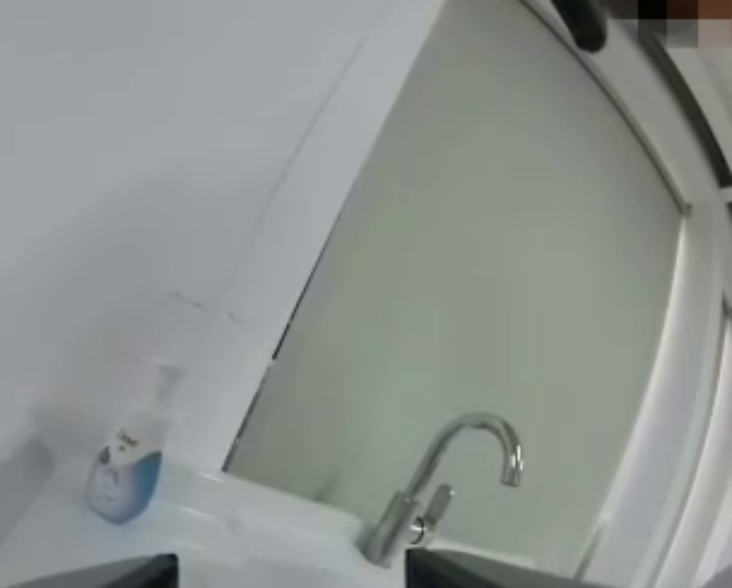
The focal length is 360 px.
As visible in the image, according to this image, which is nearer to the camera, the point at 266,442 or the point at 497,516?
the point at 266,442

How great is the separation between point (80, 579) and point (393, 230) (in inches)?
29.34

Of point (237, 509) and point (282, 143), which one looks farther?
point (282, 143)

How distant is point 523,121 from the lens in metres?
1.031

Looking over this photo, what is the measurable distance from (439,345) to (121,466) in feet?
2.131

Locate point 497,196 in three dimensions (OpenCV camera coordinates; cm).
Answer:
(32.4, -24.5, 92.2)

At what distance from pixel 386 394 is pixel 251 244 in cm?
40.1

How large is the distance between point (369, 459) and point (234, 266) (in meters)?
0.457

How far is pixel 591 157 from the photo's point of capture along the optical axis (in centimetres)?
120.2

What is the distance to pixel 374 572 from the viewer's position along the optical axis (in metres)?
0.394

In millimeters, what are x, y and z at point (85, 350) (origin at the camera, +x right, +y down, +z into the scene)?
(-327, 53, 345)

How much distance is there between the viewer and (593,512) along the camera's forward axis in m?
1.072

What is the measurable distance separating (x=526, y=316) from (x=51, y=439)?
997 mm

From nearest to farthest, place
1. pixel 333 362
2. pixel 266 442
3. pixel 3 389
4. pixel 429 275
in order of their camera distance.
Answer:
1. pixel 3 389
2. pixel 266 442
3. pixel 333 362
4. pixel 429 275

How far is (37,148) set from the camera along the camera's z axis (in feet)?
1.147

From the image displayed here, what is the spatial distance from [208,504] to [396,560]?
0.283 m

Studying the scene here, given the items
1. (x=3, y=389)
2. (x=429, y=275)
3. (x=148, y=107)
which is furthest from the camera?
(x=429, y=275)

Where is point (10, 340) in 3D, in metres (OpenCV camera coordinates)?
(-0.412, 0.032, 0.302)

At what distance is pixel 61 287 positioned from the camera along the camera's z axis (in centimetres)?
34.3

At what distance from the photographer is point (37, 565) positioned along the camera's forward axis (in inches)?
5.56

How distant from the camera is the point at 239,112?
482mm

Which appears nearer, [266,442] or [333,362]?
[266,442]

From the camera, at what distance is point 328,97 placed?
1.812 ft
